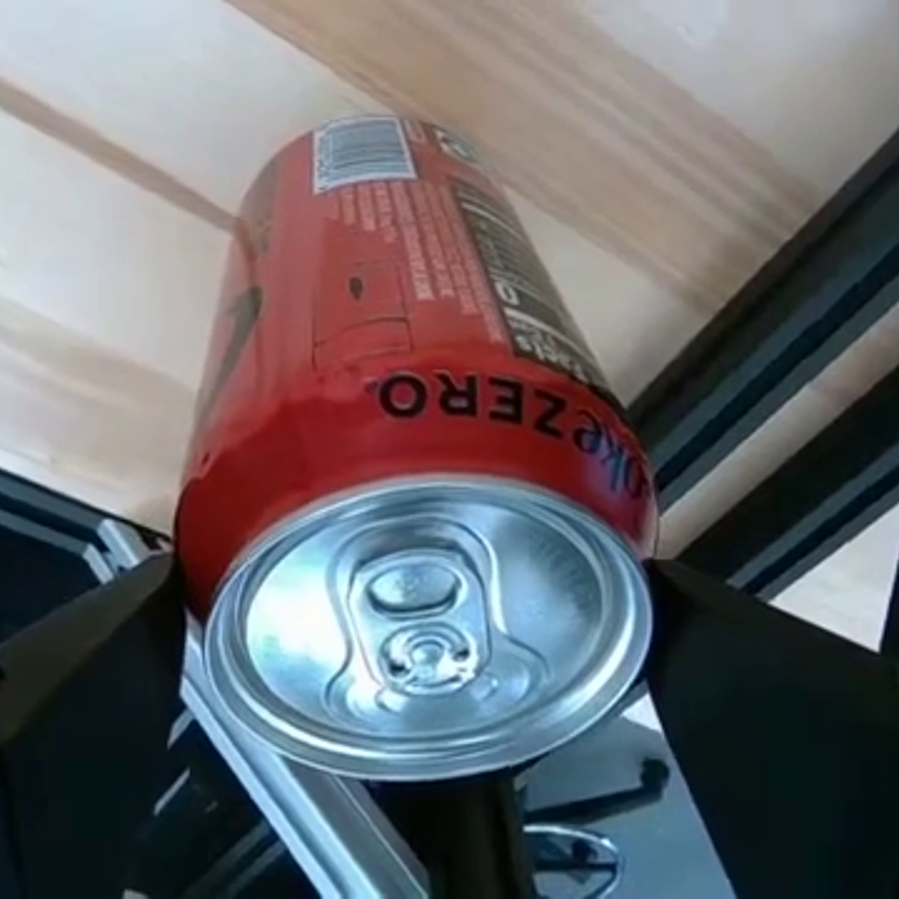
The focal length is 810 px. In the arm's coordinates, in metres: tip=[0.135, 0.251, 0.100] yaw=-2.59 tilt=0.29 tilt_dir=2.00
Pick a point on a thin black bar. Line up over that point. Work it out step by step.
Thin black bar: pixel (887, 228)
Spot straight below the gripper: (418, 591)
Gap right in the picture ≈ 0.109 m
Gap up in the picture ≈ 0.011 m
Picture right, in the arm's axes = (cos(yaw), sin(yaw)) = (cos(-2.59), sin(-2.59)) = (-0.852, -0.524)
Picture up, in the arm's axes = (-sin(yaw), cos(yaw)) = (0.524, -0.852)
Move = gap right * picture right + gap up * picture up = 0.109 * (-0.852, -0.524) + 0.011 * (0.524, -0.852) = (-0.087, -0.066) m
New position = tip + move = (0.135, 0.251) + (-0.087, -0.066) = (0.048, 0.185) m
Length of the move = sqrt((-0.087)^2 + (-0.066)^2) = 0.109 m
Lined up to begin with (within 0.02 m)? 0.109 >= 0.02, so no
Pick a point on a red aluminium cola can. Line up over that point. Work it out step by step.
Red aluminium cola can: pixel (415, 520)
Spot straight below the gripper: (418, 591)
Gap right in the picture ≈ -0.002 m
Gap up in the picture ≈ 0.020 m
Picture right, in the arm's axes = (cos(yaw), sin(yaw)) = (cos(-2.59), sin(-2.59)) = (-0.852, -0.524)
Picture up, in the arm's axes = (-sin(yaw), cos(yaw)) = (0.524, -0.852)
Move = gap right * picture right + gap up * picture up = -0.002 * (-0.852, -0.524) + 0.020 * (0.524, -0.852) = (0.012, -0.016) m
New position = tip + move = (0.135, 0.251) + (0.012, -0.016) = (0.147, 0.235) m
Length of the move = sqrt(0.012^2 + (-0.016)^2) = 0.02000 m
Lined up to begin with (within 0.02 m)? 0.02000 >= 0.02, so no
